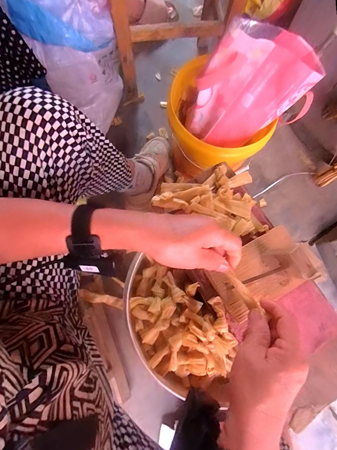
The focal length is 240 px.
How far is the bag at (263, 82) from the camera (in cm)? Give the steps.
Edge pixels: (286, 30), (219, 147)
True size ≈ 28.2 cm
Size in the image = √((286 − 219)² + (147 − 30)²) = 135 px
Depth = focal length × true size / size in the image = 240 × 28.2 / 135 = 50.1 cm
